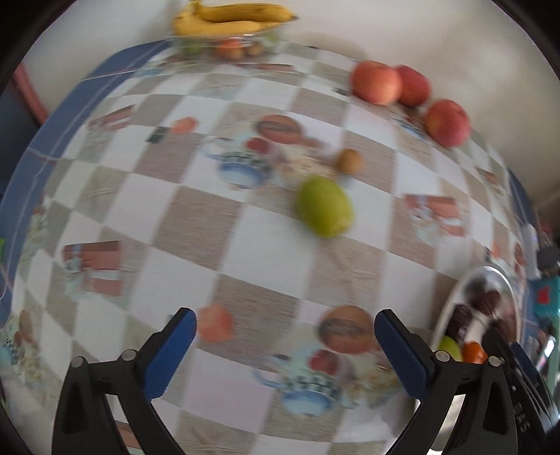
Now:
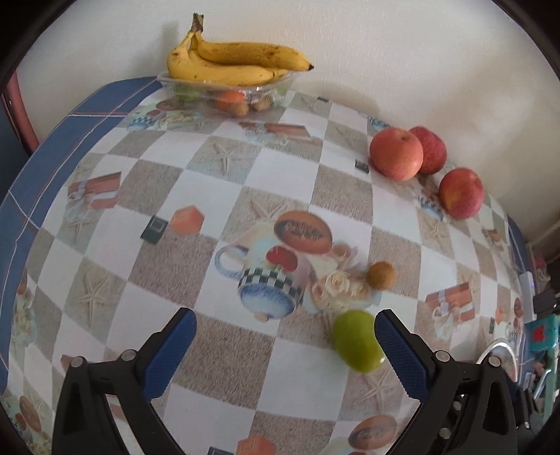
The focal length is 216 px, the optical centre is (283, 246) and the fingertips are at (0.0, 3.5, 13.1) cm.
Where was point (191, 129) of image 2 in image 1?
[193, 71]
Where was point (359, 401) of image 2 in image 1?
[326, 281]
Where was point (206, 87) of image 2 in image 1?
[206, 39]
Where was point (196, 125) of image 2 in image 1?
[198, 68]
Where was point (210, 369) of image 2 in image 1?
[185, 230]
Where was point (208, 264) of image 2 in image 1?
[196, 151]
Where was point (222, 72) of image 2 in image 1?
[219, 27]
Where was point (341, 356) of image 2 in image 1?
[306, 225]
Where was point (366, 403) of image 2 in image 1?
[335, 285]
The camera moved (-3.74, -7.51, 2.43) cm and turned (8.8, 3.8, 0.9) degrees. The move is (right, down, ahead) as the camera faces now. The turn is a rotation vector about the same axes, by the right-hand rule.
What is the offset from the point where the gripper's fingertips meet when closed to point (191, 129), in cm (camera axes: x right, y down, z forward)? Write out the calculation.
Same point in image 1: (193, 71)
Lens distortion: too large to triangulate
Depth by eye: about 22.0 cm
Right of the camera: about -11.4 cm
Down from the camera: about -14.4 cm
From the fingertips = (right, down, depth) - fingertips = (-11.4, -14.4, 22.0) - (0.0, 3.5, 13.1) = (-11.4, -17.9, 8.9) cm
Between the fingers? no
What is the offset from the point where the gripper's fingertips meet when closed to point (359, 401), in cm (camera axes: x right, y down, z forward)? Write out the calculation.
Same point in image 1: (326, 281)
Lens distortion: too large to triangulate
Depth by eye: about 13.5 cm
Right of the camera: about 6.2 cm
Down from the camera: about 12.7 cm
From the fingertips = (right, down, depth) - fingertips = (6.2, 12.7, 13.5) - (0.0, 3.5, 13.1) = (6.2, 9.2, 0.4) cm
Between the fingers? no
